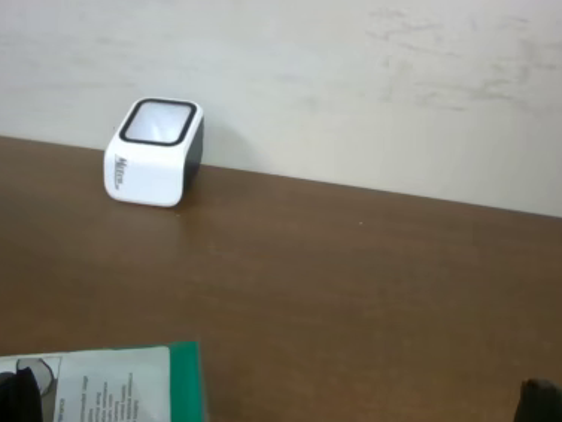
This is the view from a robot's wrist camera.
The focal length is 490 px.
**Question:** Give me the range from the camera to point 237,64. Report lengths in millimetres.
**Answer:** 597

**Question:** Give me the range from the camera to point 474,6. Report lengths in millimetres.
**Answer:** 521

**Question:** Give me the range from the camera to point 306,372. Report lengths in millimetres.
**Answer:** 337

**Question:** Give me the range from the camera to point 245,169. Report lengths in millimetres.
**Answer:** 654

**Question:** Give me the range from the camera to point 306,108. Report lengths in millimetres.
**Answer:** 602

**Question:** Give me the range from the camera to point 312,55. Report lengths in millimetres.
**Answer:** 575

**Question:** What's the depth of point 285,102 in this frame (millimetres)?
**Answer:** 605

